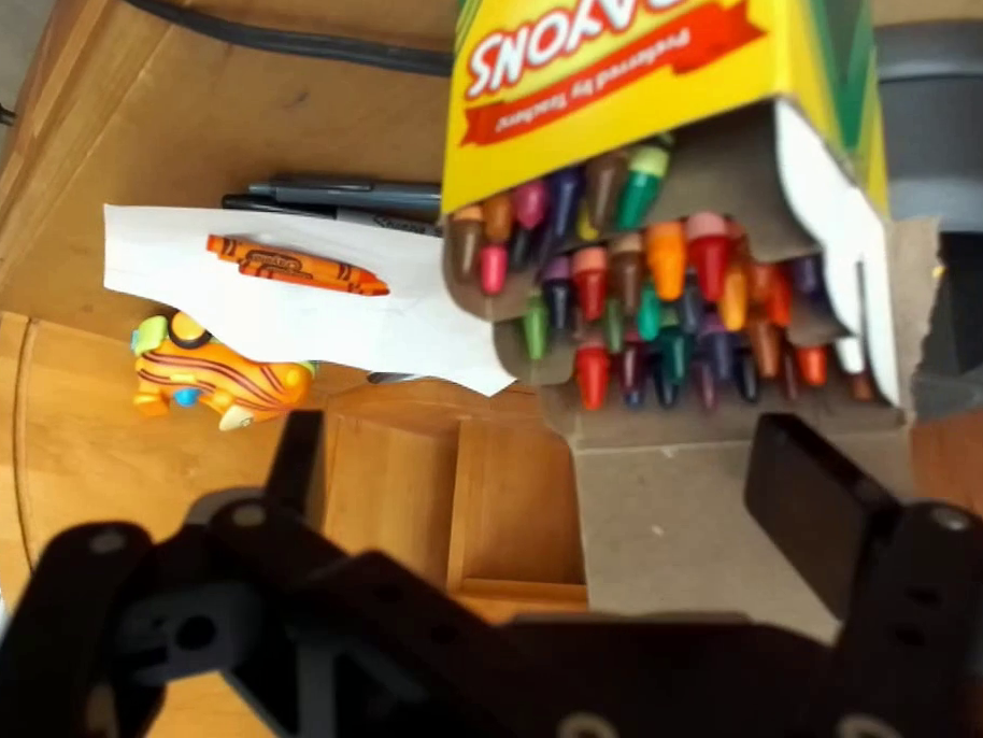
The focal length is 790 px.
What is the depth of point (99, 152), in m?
0.335
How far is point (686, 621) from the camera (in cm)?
9.6
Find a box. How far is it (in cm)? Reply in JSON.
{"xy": [606, 83], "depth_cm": 14.4}
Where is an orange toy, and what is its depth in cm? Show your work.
Location: (217, 377)
Edges: (134, 356), (307, 395)
Size in the image = sqrt((307 - 134)^2 + (395 - 356)^2) = 177 px
Physical size ≈ 11.5 cm
Distance = focal length * physical size / size in the image = 790 * 11.5 / 177 = 51.3 cm
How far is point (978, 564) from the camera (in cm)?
10.1
